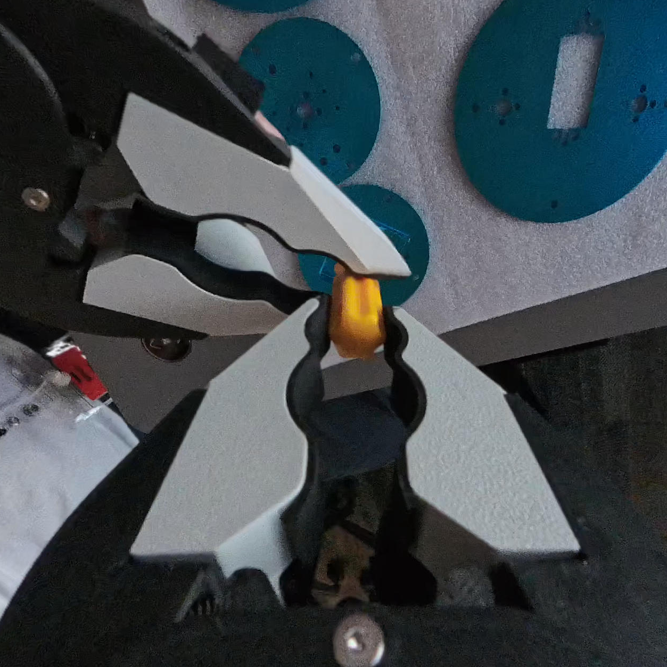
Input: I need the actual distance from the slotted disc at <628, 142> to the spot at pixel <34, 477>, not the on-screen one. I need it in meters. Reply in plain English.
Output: About 0.452 m apart.
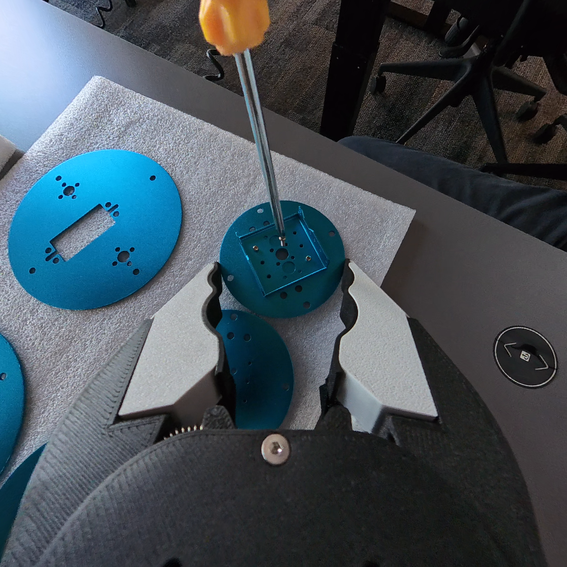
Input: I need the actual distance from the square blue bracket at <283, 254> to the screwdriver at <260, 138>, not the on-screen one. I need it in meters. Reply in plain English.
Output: About 0.073 m apart.
